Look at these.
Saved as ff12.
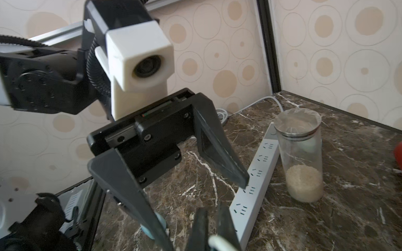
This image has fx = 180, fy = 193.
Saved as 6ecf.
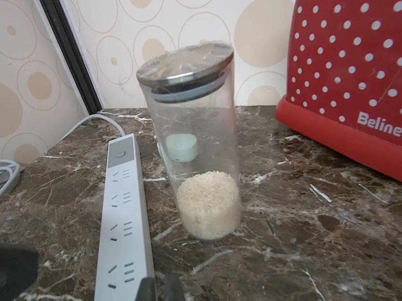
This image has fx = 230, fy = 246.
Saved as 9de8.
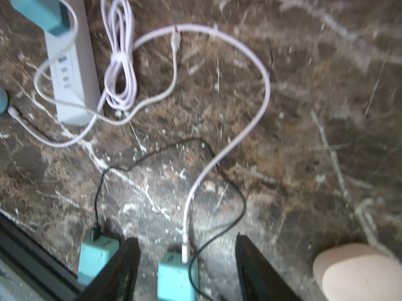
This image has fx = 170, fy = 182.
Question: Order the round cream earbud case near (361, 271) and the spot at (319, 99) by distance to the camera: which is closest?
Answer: the round cream earbud case near (361, 271)

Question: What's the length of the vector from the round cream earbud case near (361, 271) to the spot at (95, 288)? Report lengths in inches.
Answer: 7.6in

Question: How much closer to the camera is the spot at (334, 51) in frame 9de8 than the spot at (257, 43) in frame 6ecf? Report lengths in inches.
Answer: 10.5in

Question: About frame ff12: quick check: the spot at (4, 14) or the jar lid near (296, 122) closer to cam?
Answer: the jar lid near (296, 122)

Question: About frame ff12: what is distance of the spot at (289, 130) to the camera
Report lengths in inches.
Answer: 10.2in

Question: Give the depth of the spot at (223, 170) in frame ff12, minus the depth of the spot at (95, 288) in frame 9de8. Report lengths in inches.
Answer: 4.3in

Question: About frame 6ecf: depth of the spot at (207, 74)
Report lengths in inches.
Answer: 5.6in

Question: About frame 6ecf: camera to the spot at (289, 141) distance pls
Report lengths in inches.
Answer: 13.2in

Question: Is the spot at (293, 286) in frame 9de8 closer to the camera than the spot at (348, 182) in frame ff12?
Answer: yep

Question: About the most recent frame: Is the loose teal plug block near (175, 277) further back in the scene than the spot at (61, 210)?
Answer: nope

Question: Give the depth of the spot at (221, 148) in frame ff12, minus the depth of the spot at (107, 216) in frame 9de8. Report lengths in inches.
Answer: -2.5in

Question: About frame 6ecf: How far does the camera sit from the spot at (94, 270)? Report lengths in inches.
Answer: 8.3in

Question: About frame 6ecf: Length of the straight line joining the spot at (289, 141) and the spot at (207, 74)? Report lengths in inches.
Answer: 8.9in

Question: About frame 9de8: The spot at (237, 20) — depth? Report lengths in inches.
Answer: 7.5in

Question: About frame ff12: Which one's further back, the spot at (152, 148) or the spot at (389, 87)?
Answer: the spot at (389, 87)

